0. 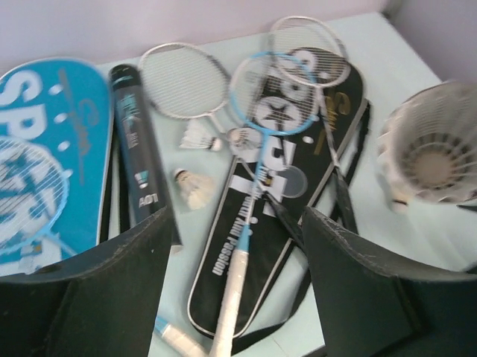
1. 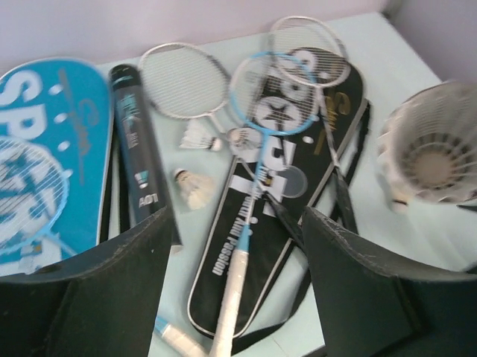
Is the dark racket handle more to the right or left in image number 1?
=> Right.
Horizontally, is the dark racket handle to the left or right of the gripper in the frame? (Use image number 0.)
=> Right.
